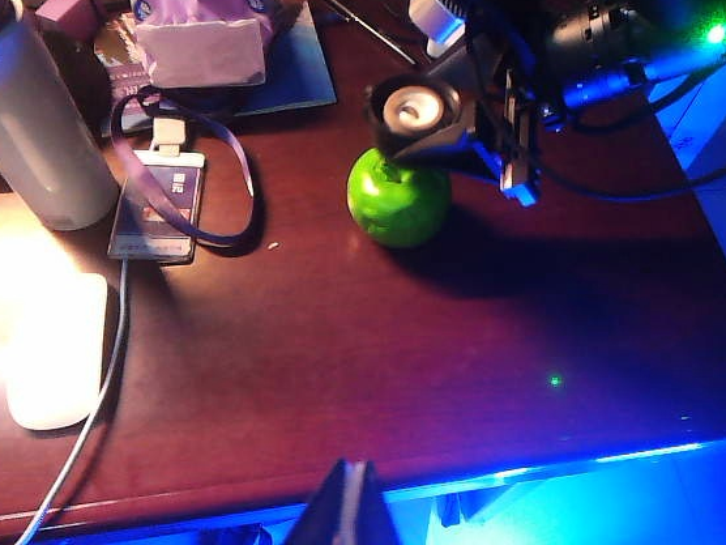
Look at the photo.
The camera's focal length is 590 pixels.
The black thermos bottle cap has a depth from the camera of 40.2 cm.
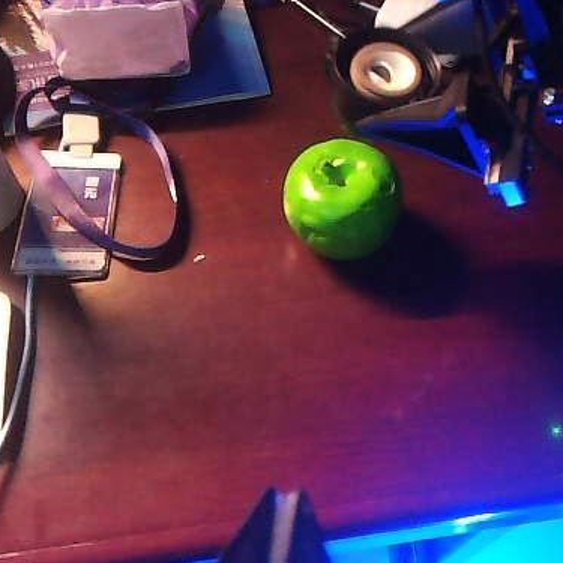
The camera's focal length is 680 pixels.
The green apple has a depth from the camera of 43.6 cm.
